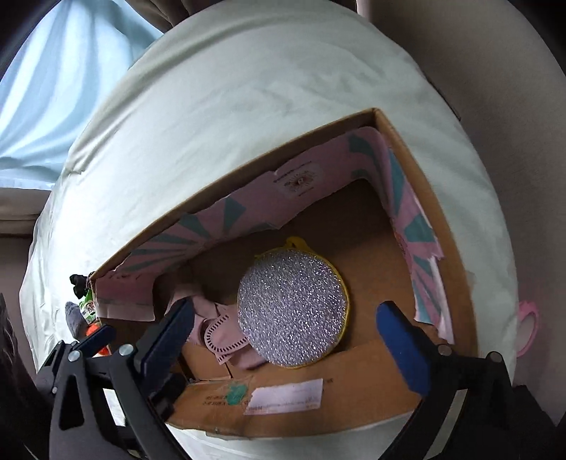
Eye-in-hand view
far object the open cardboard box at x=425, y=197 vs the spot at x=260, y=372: The spot at x=260, y=372
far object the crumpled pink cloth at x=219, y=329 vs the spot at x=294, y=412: The crumpled pink cloth at x=219, y=329
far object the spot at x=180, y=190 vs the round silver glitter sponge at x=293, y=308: The spot at x=180, y=190
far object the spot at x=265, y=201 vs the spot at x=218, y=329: The spot at x=218, y=329
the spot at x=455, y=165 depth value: 14.5 cm
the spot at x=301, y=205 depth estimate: 16.5 cm
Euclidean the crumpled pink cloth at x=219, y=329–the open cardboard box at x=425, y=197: 18.6 cm
